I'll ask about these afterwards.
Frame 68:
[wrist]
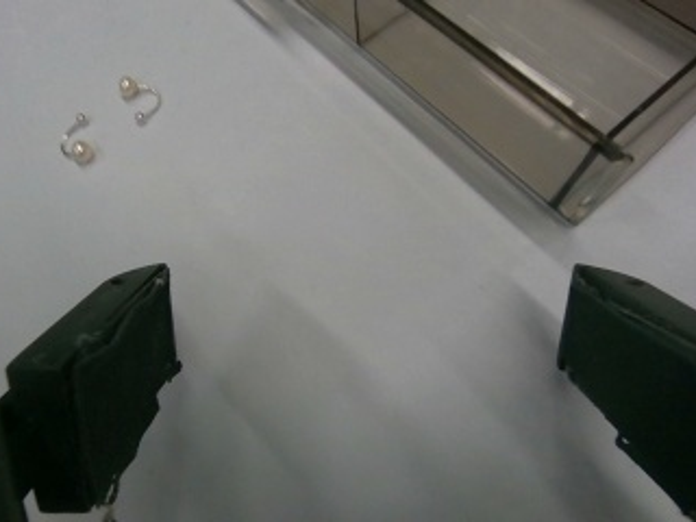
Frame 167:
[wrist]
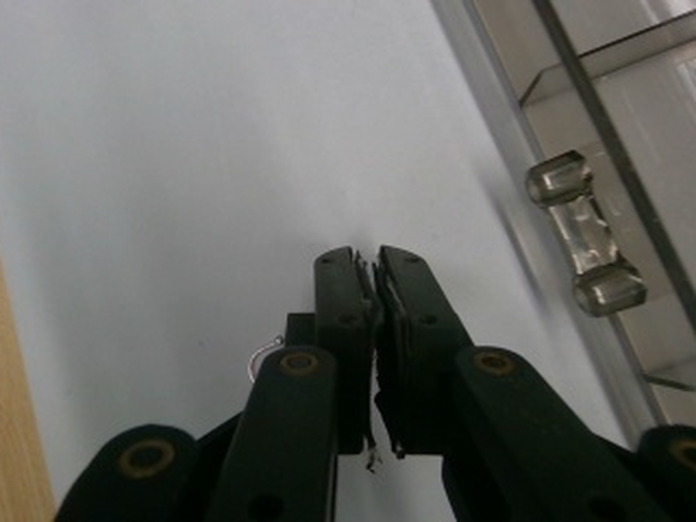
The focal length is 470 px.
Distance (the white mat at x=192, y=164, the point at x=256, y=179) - 1.8 centimeters
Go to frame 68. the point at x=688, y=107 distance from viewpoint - 12.6 centimeters
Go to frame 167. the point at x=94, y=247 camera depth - 12.3 centimeters
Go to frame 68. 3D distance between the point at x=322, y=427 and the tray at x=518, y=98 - 8.3 centimeters
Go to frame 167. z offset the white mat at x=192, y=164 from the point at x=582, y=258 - 2.3 centimeters
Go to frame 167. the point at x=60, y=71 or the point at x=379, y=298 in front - The point at x=379, y=298
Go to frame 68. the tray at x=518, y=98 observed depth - 10.1 centimeters
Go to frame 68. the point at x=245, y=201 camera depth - 12.6 centimeters
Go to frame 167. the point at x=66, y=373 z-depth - 11.9 centimeters
